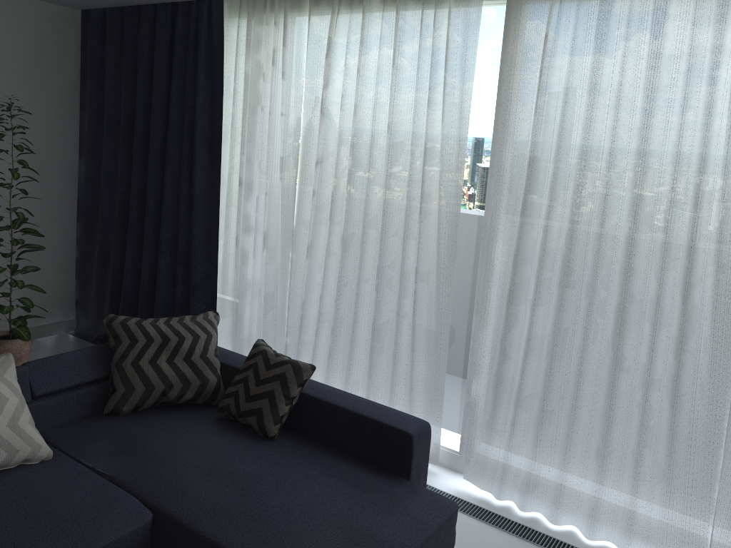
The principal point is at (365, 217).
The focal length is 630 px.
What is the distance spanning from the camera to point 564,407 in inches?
116

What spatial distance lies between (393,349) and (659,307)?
141 cm

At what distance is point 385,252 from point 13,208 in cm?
258

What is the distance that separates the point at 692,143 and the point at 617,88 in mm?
383

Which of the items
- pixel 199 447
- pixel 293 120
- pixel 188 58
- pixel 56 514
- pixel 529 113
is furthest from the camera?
pixel 188 58

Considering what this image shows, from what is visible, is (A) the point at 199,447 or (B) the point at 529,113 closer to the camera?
(A) the point at 199,447

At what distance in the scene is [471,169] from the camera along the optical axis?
331 centimetres

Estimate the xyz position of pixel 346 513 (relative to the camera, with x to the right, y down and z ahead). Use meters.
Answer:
(-0.07, 1.13, 2.40)

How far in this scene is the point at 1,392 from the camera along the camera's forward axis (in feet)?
8.33

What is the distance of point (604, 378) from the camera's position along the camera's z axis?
284 centimetres

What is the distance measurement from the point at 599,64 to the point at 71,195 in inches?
160

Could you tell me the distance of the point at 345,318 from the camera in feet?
12.1

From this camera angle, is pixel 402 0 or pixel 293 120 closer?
pixel 402 0

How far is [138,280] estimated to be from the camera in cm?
470

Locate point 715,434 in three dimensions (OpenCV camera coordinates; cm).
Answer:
(144, 89, 258)

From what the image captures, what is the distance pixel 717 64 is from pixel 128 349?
9.58ft

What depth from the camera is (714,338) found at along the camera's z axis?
101 inches

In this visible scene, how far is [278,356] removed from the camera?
3110mm

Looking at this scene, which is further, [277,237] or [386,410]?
[277,237]

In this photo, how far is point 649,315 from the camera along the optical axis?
2.72 meters

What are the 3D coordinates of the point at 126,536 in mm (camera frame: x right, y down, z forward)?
(-842, 1126, 2224)

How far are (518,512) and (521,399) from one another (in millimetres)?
557

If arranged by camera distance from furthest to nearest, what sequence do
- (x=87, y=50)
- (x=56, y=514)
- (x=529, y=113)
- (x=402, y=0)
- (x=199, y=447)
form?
(x=87, y=50)
(x=402, y=0)
(x=529, y=113)
(x=199, y=447)
(x=56, y=514)
